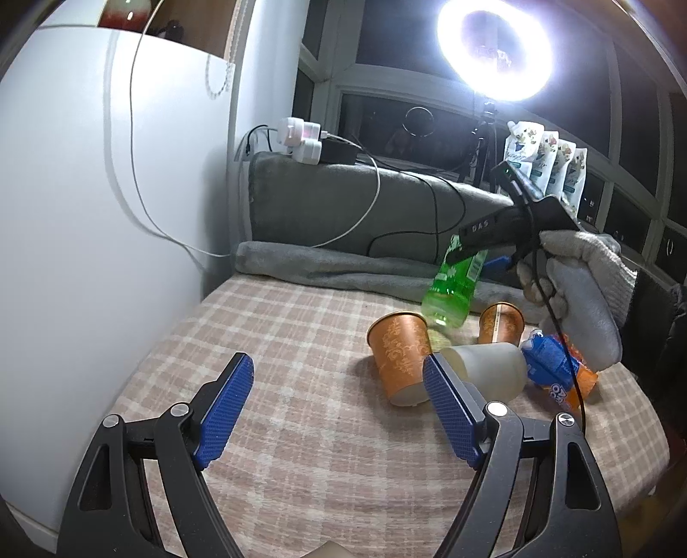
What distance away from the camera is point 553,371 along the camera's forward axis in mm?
237

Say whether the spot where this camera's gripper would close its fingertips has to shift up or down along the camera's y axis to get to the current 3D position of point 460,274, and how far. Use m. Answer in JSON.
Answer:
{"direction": "up", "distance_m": 0.050}

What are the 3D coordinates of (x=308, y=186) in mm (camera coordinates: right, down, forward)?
(-52, -168, 425)

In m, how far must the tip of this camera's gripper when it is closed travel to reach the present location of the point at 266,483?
0.136

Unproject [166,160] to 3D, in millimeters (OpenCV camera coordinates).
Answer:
(-234, -171, 276)

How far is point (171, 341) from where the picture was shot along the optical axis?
28.2cm

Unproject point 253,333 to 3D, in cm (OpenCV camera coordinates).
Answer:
(-10.9, 6.0, 32.2)

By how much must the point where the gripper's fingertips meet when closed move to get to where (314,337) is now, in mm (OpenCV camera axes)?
(-29, 30, 198)

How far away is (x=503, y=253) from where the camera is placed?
0.410 metres

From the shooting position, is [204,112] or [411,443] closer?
[411,443]

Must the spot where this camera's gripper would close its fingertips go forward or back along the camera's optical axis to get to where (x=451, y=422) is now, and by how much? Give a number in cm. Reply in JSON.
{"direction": "back", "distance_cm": 4.9}

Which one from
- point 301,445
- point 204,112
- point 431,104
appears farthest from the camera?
point 431,104

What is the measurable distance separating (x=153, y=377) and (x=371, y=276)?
35.1cm

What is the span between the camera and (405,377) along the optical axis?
0.743 ft

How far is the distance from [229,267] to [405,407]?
43.6cm

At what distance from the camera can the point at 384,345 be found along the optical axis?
26.2 cm

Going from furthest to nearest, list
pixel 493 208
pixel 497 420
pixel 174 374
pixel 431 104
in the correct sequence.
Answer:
pixel 431 104 > pixel 493 208 > pixel 174 374 > pixel 497 420

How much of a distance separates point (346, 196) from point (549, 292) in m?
0.334

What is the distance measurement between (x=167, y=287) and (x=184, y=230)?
9.2 cm

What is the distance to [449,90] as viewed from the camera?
848 mm

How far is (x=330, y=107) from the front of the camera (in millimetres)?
961

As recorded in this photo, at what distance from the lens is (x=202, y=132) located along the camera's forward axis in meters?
0.331

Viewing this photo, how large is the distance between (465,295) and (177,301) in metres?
0.427

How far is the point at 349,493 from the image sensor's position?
0.530ft

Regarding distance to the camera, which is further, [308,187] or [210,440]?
[308,187]

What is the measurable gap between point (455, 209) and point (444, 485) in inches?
15.34
